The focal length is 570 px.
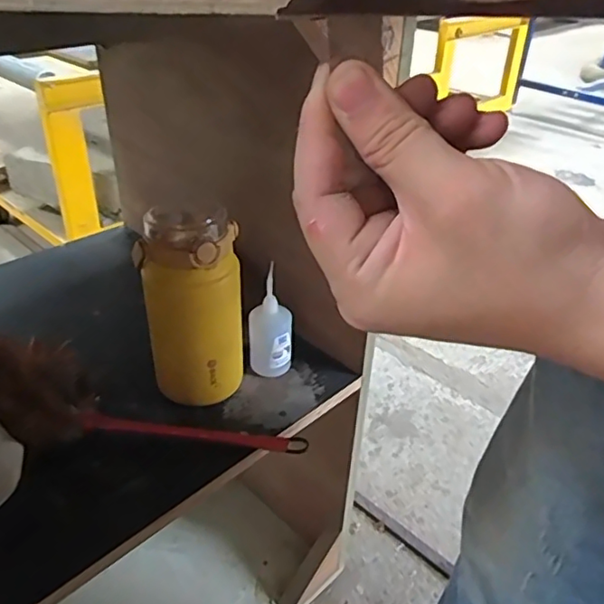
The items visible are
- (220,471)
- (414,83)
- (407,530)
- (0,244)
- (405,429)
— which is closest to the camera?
(414,83)

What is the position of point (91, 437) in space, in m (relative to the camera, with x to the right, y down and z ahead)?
(-0.214, 0.138, 0.583)

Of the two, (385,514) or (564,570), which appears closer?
(564,570)

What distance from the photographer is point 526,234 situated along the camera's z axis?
0.159m

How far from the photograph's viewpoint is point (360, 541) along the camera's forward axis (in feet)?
3.310

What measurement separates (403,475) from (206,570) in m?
0.425

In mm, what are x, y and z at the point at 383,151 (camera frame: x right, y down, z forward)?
(25, -46, 177)

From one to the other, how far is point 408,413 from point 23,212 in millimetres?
1242

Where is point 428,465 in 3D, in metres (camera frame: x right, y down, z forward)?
(0.255, 0.330, 1.157)

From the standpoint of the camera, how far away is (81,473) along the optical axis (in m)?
0.559

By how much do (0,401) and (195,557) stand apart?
0.508m

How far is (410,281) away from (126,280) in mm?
731

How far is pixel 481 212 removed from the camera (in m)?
0.159

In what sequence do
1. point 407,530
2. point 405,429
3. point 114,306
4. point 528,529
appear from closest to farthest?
point 528,529 < point 114,306 < point 407,530 < point 405,429

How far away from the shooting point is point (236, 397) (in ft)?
2.158

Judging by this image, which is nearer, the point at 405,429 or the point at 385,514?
the point at 385,514

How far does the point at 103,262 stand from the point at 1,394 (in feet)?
1.196

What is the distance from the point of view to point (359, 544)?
1.004 m

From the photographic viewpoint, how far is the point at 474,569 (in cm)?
52.4

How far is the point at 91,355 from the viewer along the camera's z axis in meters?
0.709

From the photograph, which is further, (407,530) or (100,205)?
(100,205)

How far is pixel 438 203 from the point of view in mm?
163

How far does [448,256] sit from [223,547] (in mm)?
902
